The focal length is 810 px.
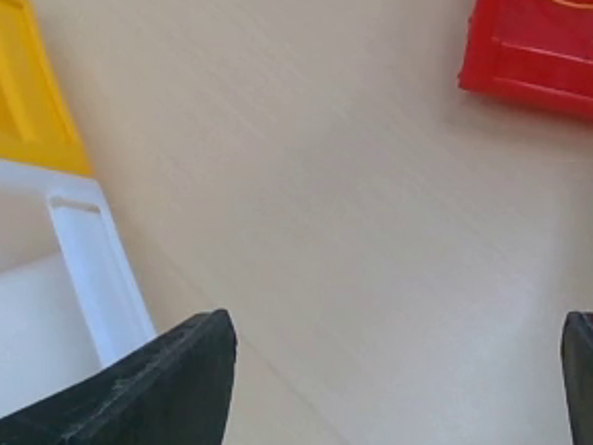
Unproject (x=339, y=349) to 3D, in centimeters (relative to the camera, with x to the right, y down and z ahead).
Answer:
(1.9, 5.6, 35.5)

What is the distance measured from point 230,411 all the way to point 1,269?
11.9 centimetres

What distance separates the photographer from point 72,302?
0.37 meters

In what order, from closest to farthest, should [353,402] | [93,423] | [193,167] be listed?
1. [93,423]
2. [353,402]
3. [193,167]

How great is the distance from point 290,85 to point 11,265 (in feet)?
0.52

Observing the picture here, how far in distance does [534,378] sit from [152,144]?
21.4cm

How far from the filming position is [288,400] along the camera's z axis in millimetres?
346

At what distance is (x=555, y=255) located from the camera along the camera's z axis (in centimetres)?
37.3

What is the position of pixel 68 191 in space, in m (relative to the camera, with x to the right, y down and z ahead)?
(-0.091, -0.012, 0.347)

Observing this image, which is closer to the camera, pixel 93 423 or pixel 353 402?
pixel 93 423

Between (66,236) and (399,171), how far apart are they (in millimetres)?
157

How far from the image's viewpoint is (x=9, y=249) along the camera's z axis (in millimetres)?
363

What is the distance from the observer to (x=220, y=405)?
14.4cm

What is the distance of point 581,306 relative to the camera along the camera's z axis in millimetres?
360

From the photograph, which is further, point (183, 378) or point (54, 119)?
point (54, 119)

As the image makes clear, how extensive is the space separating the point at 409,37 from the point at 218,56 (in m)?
0.10

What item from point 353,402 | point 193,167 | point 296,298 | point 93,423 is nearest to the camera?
point 93,423

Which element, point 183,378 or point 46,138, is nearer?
point 183,378

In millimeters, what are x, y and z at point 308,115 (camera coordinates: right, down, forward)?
(7, -54, 415)

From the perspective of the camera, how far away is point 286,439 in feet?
1.11

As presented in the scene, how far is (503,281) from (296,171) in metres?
0.11

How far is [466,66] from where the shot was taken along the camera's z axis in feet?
1.26

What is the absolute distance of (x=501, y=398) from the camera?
1.121ft
